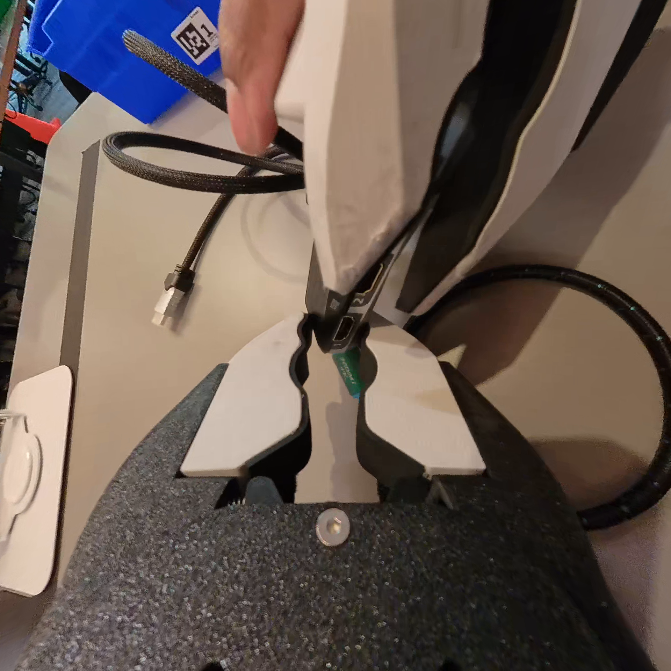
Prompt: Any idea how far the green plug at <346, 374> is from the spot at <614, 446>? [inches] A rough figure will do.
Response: Roughly 4 inches in a straight line.

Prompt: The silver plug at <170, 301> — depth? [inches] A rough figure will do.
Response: The silver plug at <170, 301> sits about 10 inches away.

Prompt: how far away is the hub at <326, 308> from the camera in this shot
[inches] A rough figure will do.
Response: Roughly 4 inches.

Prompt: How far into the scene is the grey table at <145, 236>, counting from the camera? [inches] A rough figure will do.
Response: Approximately 12 inches.

